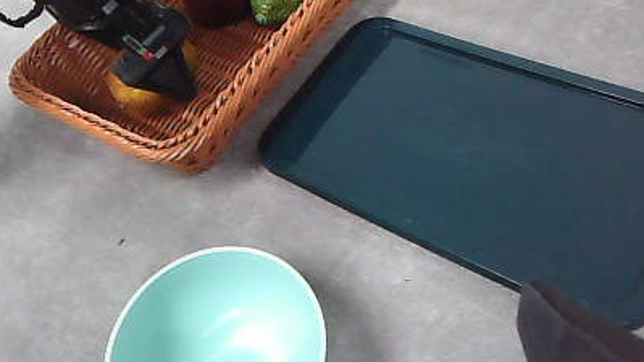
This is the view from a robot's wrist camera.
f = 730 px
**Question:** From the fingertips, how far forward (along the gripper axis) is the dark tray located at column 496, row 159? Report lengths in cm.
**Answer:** Approx. 32.8 cm.

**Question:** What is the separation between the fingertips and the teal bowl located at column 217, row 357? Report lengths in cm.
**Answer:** Approx. 32.5 cm.

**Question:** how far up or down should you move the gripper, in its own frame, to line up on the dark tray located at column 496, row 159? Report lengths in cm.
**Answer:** Down: 11.5 cm.

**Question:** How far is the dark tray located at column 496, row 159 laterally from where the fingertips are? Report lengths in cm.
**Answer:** Right: 15.9 cm.

